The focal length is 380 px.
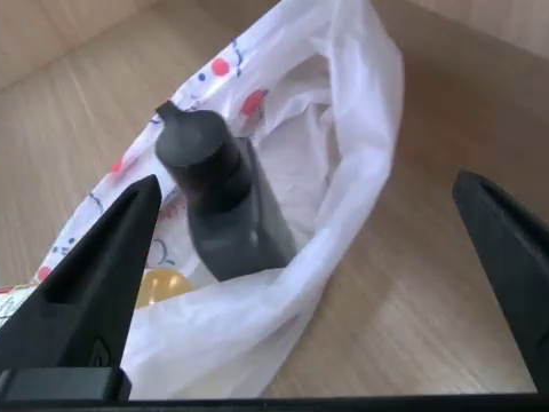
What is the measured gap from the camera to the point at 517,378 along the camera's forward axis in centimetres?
19.0

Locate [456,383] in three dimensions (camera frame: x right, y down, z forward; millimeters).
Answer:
(95, 93, 195)

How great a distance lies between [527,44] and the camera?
0.977ft

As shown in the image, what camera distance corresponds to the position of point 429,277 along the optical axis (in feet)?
0.760

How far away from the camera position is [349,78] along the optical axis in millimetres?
238

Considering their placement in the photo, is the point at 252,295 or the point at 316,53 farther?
the point at 316,53

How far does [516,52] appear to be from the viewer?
0.310 m

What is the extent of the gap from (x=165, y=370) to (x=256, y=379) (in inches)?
2.39

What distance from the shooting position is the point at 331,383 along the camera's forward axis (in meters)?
0.208

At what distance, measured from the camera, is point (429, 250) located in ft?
0.796

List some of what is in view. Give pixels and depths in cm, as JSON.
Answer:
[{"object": "pump bottle", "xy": [225, 200], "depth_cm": 17.5}]

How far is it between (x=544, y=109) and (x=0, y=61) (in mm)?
609

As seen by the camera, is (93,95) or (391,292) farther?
(93,95)

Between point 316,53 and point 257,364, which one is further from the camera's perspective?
point 316,53

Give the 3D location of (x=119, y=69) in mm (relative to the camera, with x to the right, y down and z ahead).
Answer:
(-193, -170, 461)

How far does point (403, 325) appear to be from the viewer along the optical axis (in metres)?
0.218

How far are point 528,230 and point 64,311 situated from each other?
0.350 ft

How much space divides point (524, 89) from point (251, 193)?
0.868 ft
